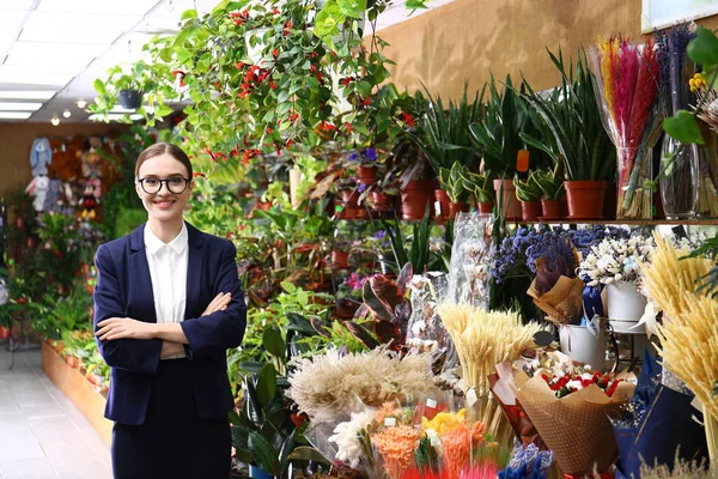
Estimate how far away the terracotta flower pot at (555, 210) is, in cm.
294.3
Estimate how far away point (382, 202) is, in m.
3.99
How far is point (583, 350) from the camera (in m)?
2.59
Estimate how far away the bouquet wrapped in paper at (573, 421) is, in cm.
189.3
